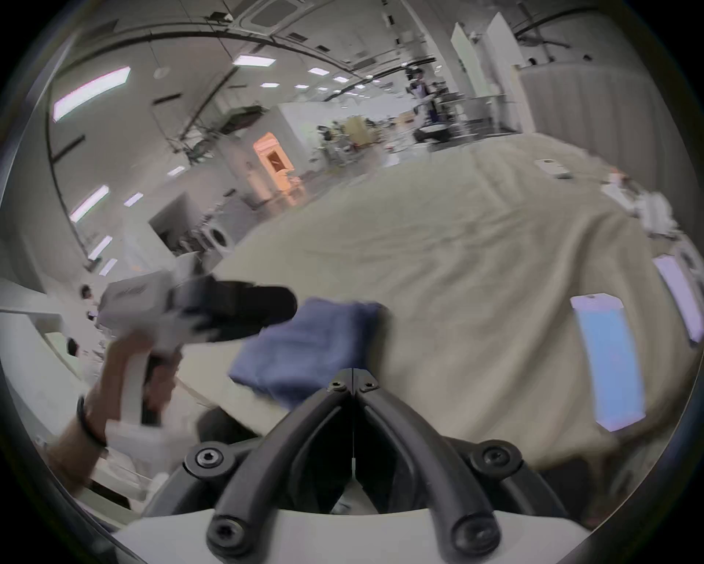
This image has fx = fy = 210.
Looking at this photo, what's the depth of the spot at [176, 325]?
14.8 cm.

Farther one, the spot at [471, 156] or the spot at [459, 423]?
The spot at [471, 156].

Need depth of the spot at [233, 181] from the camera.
647.8 cm.

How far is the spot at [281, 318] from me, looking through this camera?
18.6 cm.

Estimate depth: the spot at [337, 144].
546.8 cm.

